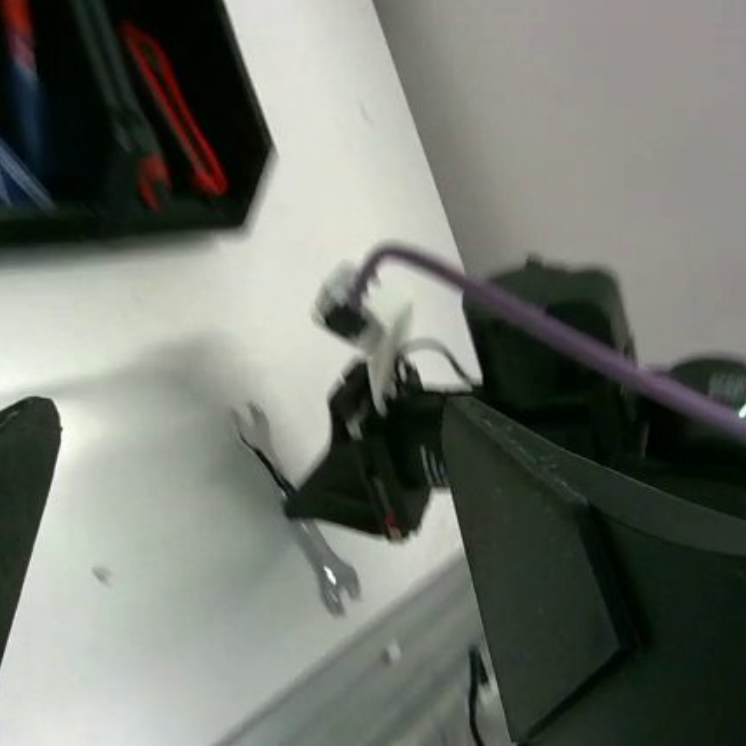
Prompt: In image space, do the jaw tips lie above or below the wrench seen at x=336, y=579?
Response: above

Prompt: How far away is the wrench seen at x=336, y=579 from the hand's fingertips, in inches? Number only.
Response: 15.1

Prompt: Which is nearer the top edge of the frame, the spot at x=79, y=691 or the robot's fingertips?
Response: the robot's fingertips

